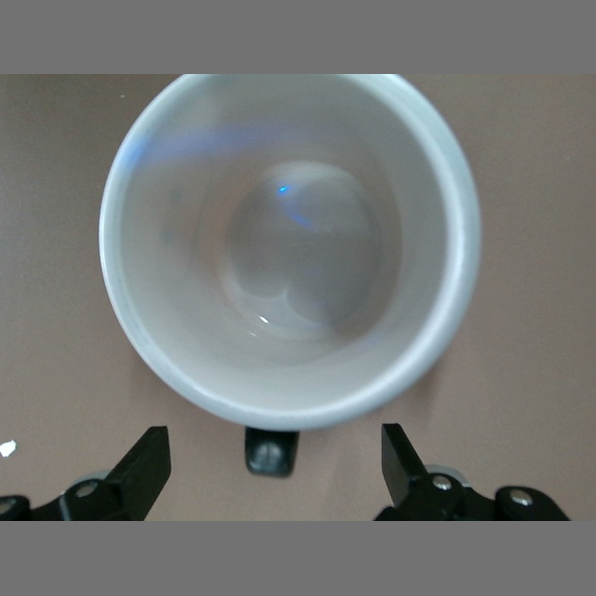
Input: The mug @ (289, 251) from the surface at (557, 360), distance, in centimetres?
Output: Around 13.2 cm, point to point.
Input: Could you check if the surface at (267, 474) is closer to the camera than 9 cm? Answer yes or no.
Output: No
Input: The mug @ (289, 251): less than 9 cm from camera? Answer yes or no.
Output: No
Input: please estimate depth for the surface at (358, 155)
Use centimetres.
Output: The surface at (358, 155) sits about 14.7 cm away.
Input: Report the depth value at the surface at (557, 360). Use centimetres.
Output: I'd say 16.3 cm.
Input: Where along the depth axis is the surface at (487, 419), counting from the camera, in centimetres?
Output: 16.7 cm or so.
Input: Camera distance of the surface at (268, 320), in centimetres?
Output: Around 16.9 cm.
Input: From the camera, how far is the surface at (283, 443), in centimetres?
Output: Looks like 15.9 cm.
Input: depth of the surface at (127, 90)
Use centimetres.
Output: 16.6 cm, roughly.
